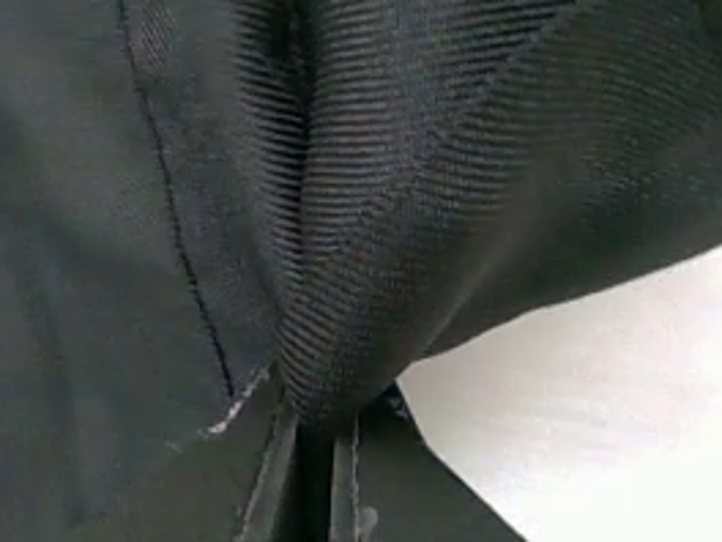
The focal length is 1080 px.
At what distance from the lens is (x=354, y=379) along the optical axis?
0.119 metres

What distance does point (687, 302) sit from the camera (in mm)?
172

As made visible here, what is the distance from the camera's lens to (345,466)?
0.102 m

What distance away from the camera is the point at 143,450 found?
0.593 feet

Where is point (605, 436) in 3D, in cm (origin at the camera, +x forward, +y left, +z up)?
(19.0, -4.4, -2.9)

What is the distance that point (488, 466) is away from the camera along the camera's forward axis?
201mm

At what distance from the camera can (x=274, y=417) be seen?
0.385 ft

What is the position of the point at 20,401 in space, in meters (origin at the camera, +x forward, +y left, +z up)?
(0.187, 0.059, -0.023)

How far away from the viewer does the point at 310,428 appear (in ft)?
0.391

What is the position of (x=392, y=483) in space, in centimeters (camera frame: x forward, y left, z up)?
(9.7, -0.3, -1.9)

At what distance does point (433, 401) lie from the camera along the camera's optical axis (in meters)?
0.197

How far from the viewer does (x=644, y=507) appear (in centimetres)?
19.5
